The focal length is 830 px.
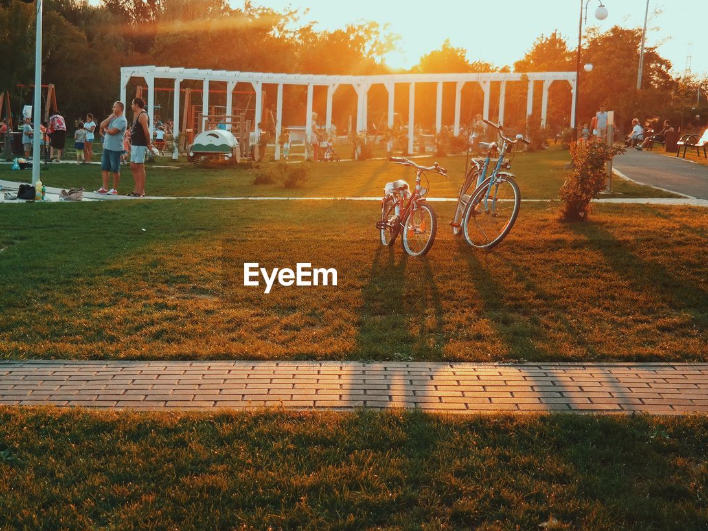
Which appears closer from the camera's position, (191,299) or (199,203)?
(191,299)

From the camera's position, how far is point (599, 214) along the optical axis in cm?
1256

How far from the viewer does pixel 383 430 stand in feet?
13.7

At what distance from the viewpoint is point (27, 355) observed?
563cm

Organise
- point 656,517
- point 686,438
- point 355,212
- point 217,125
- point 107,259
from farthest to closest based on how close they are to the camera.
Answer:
point 217,125, point 355,212, point 107,259, point 686,438, point 656,517

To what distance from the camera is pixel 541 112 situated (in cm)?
4400

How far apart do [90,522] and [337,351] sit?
2.75 meters

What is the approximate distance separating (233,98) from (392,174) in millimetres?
33419

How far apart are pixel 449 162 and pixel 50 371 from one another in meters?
27.5

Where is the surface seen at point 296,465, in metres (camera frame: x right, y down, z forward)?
(-0.26, 0.92, 3.77)

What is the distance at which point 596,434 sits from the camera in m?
4.12

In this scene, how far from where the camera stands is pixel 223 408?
179 inches

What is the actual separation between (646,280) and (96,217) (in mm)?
8450

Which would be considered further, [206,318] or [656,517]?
[206,318]

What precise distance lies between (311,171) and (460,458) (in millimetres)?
23533

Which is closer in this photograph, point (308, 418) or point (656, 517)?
point (656, 517)

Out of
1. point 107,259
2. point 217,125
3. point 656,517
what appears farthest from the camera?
point 217,125

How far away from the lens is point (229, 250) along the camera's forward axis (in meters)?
9.96

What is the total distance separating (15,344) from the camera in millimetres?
5846

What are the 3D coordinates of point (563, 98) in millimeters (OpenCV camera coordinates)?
(16122, -12904, 63922)

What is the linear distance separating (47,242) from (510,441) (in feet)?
26.0

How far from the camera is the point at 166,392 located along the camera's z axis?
192 inches

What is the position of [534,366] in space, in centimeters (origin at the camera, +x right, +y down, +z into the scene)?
(120, 67, 549)
